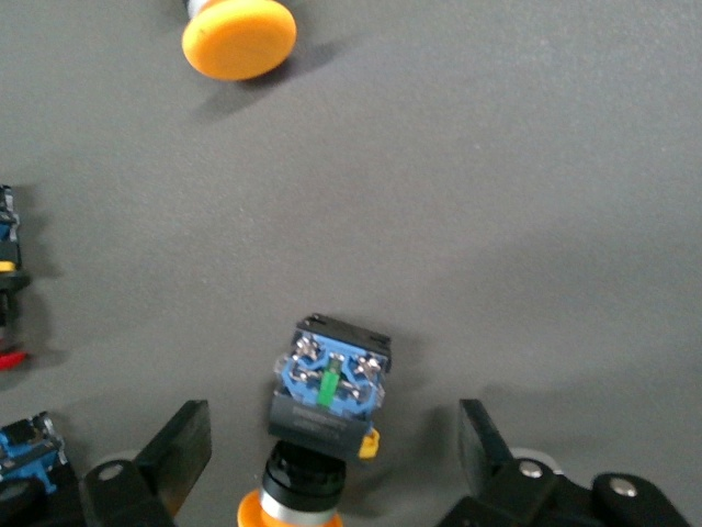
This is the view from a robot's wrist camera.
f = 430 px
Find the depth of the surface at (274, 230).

16.5 centimetres.

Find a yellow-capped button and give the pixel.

(326, 412)

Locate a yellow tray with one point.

Can't see any yellow tray.

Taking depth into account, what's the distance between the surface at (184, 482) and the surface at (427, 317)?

9.7 centimetres.

